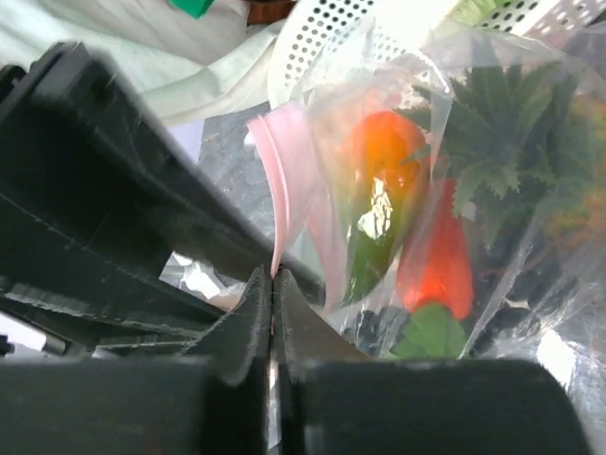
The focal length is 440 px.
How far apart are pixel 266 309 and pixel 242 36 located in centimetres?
61.6

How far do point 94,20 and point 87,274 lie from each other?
1.447 ft

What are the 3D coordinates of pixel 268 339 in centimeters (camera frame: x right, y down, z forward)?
(-0.7, 2.4, 9.2)

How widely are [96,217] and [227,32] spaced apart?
1.793 feet

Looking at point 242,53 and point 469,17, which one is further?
point 242,53

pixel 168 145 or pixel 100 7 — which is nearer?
pixel 168 145

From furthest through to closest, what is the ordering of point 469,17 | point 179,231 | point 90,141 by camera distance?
point 469,17, point 179,231, point 90,141

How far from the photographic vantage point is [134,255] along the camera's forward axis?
16.6cm

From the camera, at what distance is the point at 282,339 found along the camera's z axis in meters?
0.09

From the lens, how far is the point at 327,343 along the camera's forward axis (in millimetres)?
85

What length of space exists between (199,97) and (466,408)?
18.68 inches

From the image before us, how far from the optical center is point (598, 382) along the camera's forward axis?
0.31 meters

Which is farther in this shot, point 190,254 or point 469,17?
point 469,17

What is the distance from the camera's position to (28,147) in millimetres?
116

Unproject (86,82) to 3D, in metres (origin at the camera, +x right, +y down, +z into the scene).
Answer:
(-0.060, -0.041, 0.117)

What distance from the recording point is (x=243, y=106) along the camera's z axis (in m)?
0.51

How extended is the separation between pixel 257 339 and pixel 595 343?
0.31m

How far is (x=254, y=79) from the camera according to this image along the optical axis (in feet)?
1.65

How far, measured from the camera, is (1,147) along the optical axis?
0.358ft

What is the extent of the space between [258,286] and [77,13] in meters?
0.45

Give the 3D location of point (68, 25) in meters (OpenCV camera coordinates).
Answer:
(-0.233, -0.202, 0.415)

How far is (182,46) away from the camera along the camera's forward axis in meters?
0.55

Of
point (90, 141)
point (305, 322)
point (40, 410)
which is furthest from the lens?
point (90, 141)
